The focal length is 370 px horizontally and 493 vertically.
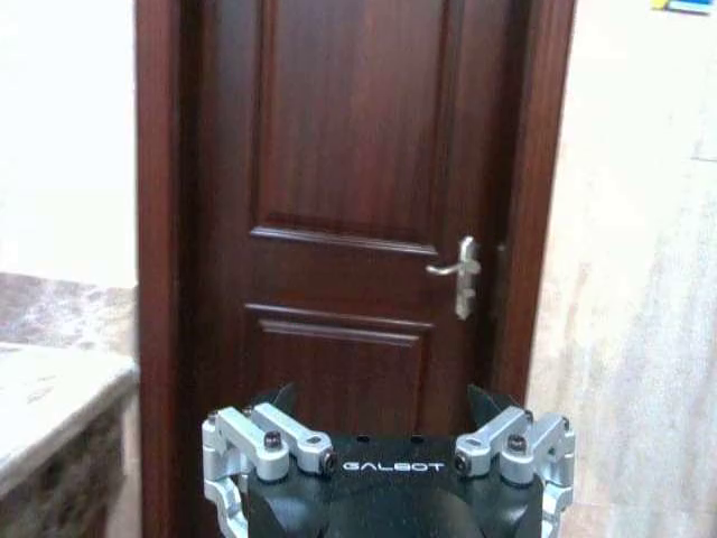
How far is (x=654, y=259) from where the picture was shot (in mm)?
760

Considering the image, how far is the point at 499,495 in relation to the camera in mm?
122

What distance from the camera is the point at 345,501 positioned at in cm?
12.2

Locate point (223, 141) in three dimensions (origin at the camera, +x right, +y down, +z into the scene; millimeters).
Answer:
(-307, -217, 811)

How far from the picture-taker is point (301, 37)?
794 millimetres

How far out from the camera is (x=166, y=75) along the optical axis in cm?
70.0

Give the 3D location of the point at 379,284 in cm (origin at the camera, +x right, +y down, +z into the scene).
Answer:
(4.0, 2.1, 84.9)

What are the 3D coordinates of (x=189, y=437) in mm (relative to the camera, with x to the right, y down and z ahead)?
(-400, 290, 850)

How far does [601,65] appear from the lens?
0.720 metres

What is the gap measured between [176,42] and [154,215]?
25.7 centimetres

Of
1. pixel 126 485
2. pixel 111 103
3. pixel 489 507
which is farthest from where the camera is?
pixel 126 485

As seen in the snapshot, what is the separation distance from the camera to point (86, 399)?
2.057ft

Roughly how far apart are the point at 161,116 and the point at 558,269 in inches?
32.67

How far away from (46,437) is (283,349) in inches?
17.07

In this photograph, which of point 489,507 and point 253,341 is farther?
point 253,341

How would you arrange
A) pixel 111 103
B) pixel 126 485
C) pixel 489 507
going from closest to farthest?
1. pixel 489 507
2. pixel 111 103
3. pixel 126 485

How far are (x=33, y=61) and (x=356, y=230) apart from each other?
68.3 cm

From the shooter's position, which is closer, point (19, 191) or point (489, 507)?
point (489, 507)

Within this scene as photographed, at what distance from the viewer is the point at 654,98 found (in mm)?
727

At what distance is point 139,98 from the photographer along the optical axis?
0.704 metres

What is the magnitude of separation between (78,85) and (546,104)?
91.7 cm

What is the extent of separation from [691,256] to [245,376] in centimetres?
99.7

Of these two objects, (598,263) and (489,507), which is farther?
(598,263)
